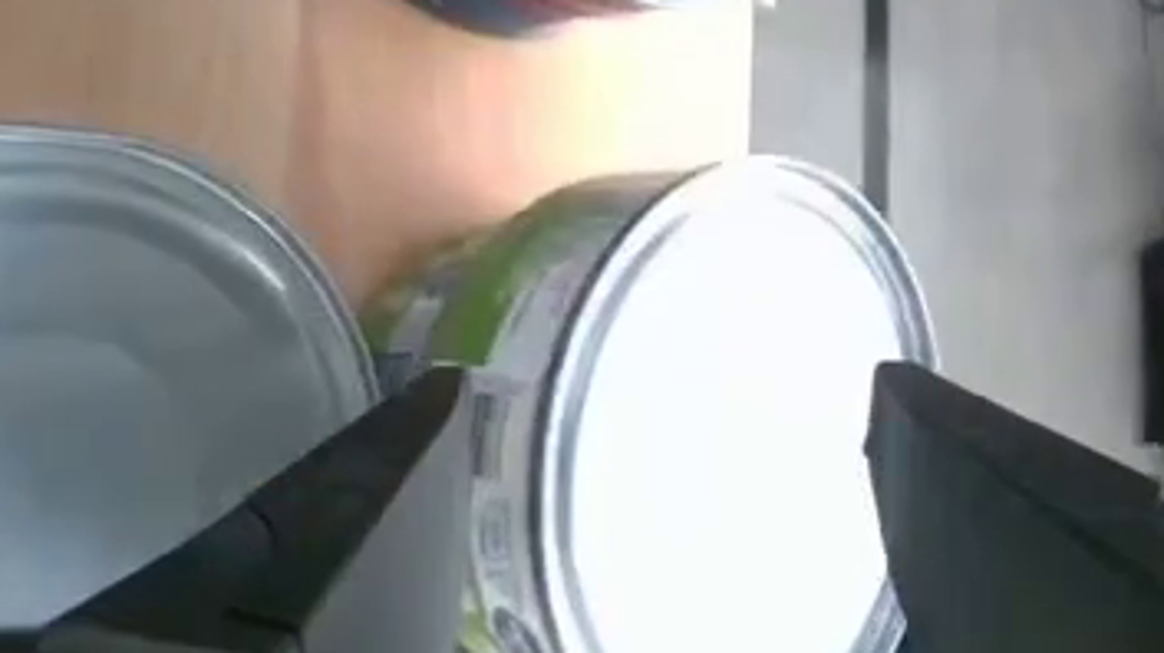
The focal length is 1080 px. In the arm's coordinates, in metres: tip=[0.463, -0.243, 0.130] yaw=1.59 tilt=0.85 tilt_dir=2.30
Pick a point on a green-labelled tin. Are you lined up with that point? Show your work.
Green-labelled tin: pixel (664, 469)
Spot straight below the gripper: (525, 406)
Error right in the image ≈ 0.022 m
Error up in the image ≈ -0.008 m
Image right, in the arm's axes = (cos(yaw), sin(yaw)) = (cos(1.59), sin(1.59)) = (-0.019, 1.000)
Image up, in the arm's axes = (-sin(yaw), cos(yaw)) = (-1.000, -0.019)
Move = error right × image right + error up × image up = 0.022 × (-0.019, 1.000) + (-0.008) × (-1.000, -0.019) = (0.008, 0.022) m
Target = tip + move = (0.463, -0.243) + (0.008, 0.022) = (0.471, -0.221) m
Distance to move = √(0.008² + 0.022²) = 0.023 m
Lined up (within 0.02 m)? 0.023 ≥ 0.02, so no
